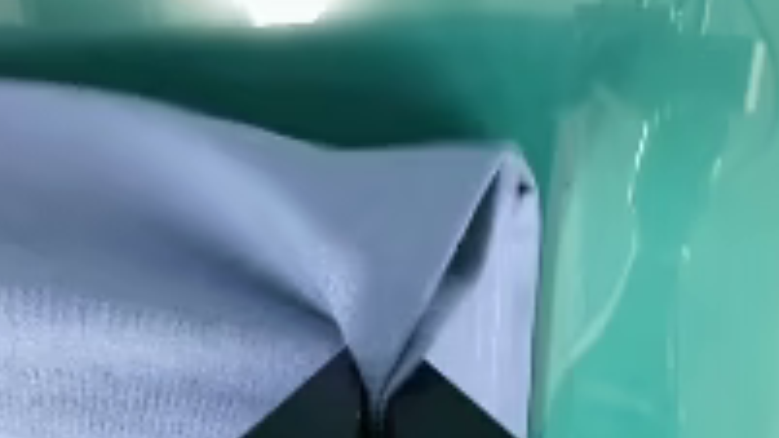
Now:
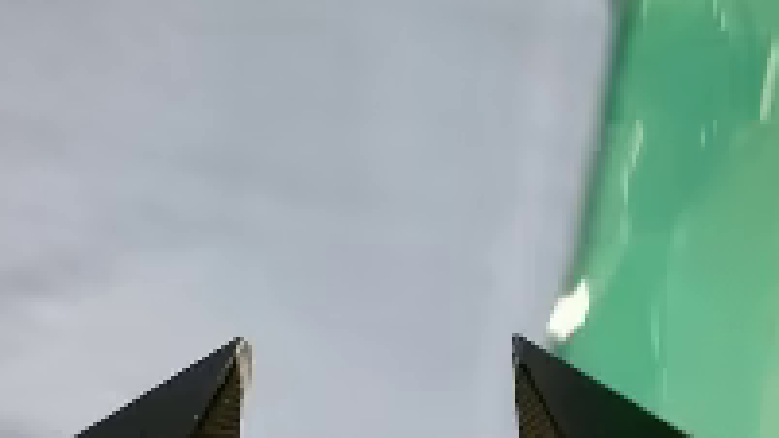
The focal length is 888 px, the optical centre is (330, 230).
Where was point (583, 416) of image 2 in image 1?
on the gripper
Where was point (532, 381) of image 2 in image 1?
on the gripper
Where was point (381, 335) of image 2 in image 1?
out of view
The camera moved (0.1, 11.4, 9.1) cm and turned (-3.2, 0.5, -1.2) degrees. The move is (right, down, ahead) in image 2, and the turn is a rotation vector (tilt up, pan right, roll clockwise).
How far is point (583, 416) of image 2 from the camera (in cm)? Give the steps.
In image 1: it moves with the camera, so can't triangulate
Depth ~ 12.7 cm
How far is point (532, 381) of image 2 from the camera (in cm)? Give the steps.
In image 1: it moves with the camera, so can't triangulate
Depth ~ 14.5 cm
